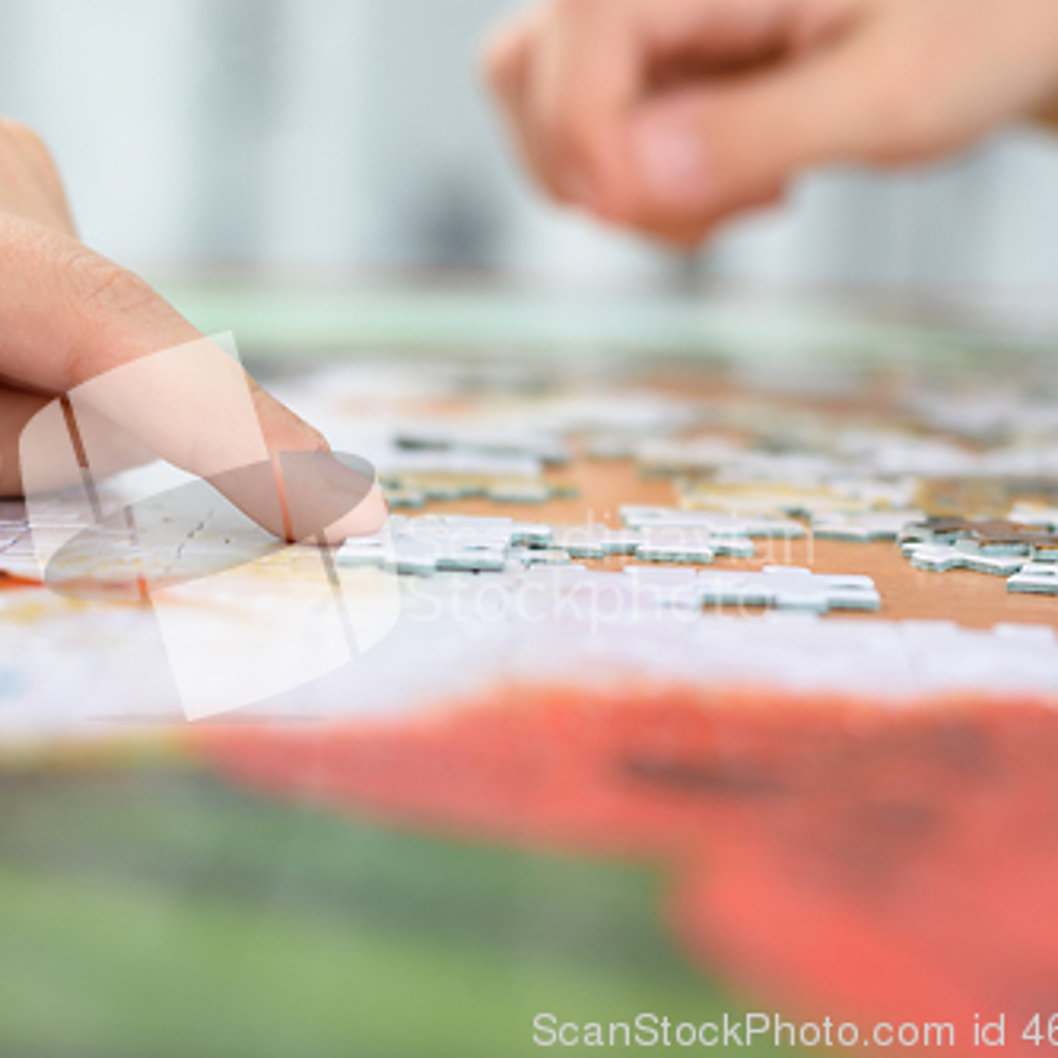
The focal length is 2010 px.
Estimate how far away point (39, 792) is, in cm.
18.5
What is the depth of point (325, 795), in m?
0.188
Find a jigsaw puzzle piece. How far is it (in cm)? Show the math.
Position in the image: (710, 522)
Endpoints: (624, 516), (802, 529)
Apparent span = √((802 - 624)² + (529 - 516)²) = 178 px
True span ≈ 2.4 cm
Distance from the camera = focal length × true span / apparent span = 2010 × 2.4 / 178 = 27.1 cm
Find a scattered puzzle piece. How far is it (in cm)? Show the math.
Position in the image: (865, 525)
Endpoints: (814, 532), (922, 519)
Apparent span = √((922 - 814)² + (532 - 519)²) = 109 px
True span ≈ 1.5 cm
Distance from the camera = focal length × true span / apparent span = 2010 × 1.5 / 109 = 27.7 cm
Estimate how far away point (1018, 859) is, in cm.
18.3
